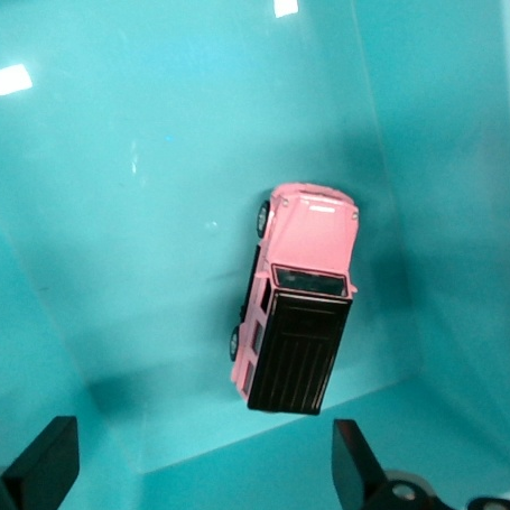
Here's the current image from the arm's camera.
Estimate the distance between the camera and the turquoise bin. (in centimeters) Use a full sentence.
Looking through the camera, the turquoise bin is about 23.3cm away.
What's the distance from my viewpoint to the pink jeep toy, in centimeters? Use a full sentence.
The distance between the lens and the pink jeep toy is 22.2cm.
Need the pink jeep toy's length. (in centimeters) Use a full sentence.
The longest visible dimension of the pink jeep toy is 12.8cm.
